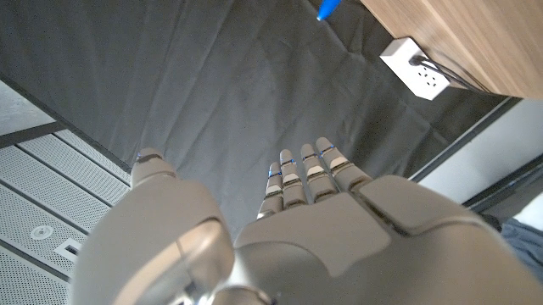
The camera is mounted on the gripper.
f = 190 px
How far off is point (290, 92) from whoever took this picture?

53.0 centimetres

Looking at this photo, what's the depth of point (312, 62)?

49.3 centimetres

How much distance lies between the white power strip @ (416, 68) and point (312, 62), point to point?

22.9 centimetres

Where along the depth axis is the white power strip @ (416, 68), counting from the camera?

41.7 centimetres

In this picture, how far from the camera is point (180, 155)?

67.6 centimetres

